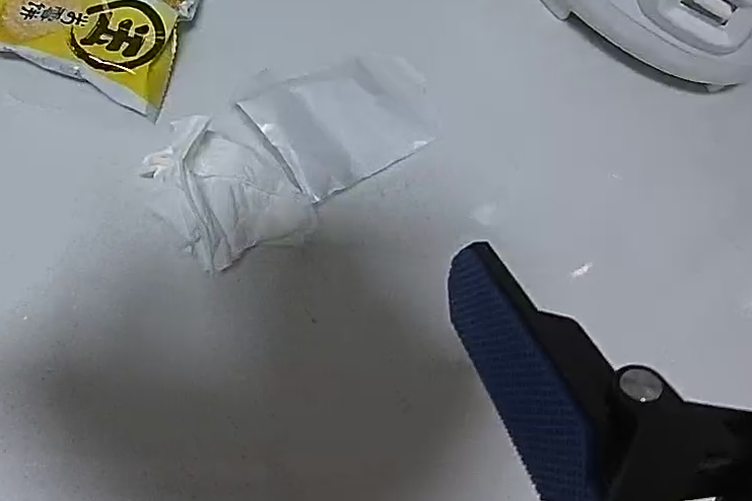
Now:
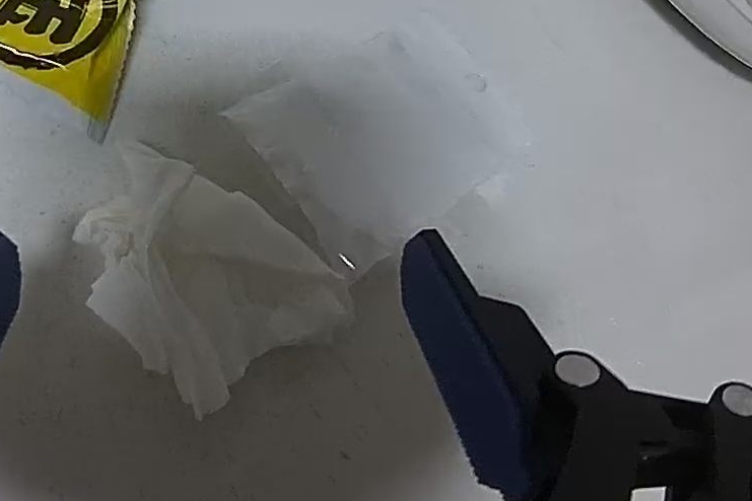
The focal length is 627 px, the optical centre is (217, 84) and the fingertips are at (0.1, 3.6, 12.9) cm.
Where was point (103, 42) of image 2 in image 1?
[156, 56]
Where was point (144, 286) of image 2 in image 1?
[181, 194]
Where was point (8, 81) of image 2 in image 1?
[95, 81]
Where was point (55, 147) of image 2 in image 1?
[125, 122]
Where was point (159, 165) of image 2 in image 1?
[191, 127]
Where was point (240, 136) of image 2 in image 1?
[243, 113]
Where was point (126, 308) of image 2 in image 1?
[169, 206]
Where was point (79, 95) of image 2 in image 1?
[141, 89]
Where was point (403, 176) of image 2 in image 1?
[357, 141]
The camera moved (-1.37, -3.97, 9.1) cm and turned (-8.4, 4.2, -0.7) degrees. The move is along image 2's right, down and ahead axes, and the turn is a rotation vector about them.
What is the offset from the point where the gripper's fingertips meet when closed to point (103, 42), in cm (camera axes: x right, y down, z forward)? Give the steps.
Match in image 1: (156, 56)
Lens distortion: small
With the camera's turn undone = (156, 56) rotated by (8.4, -4.2, 0.7) degrees = (109, -39)
Shift in y = -39 − 42 = -81 px
Pixels from centre = -39 − 84 = -123 px
Depth = (focal length × move down − pixels from centre × move ahead) / shift = (627 × (-3.97) − (-123) × 9.1) / (-81) = (-2489.19 − (-1119.3)) / (-81) = -1369.89 / (-81) = 16.9 cm
Right of the camera = (x − centre x) × depth / focal length = (103 − 217) × 16.9 / 627 = -3.1 cm
Down from the camera = (y − centre y) × depth / focal length = (42 − 84) × 16.9 / 627 = -1.1 cm
From the fingertips = (right, down, depth) − fingertips = (-3.1, -1.1, 16.9) − (0.1, 3.6, 12.9) = (-3.2, -4.7, 4.0) cm
Between the fingers? no
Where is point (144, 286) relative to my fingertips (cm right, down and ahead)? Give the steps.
Match in image 1: (181, 194)
Lens distortion: small
With the camera's turn undone = (181, 194) rotated by (8.4, -4.2, 0.7) degrees = (135, 101)
Shift in y = 101 − 286 = -185 px
Pixels from centre = 101 − 84 = 17 px
Depth = (focal length × move down − pixels from centre × move ahead) / shift = (627 × (-3.97) − 17 × 9.1) / (-185) = (-2489.19 − 154.7) / (-185) = -2643.89 / (-185) = 14.3 cm
Right of the camera ≈ -1.7 cm
Down from the camera ≈ 4.8 cm
From the fingertips = (right, down, depth) − fingertips = (-1.7, 4.8, 14.3) − (0.1, 3.6, 12.9) = (-1.8, 1.2, 1.4) cm
Between the fingers? maybe
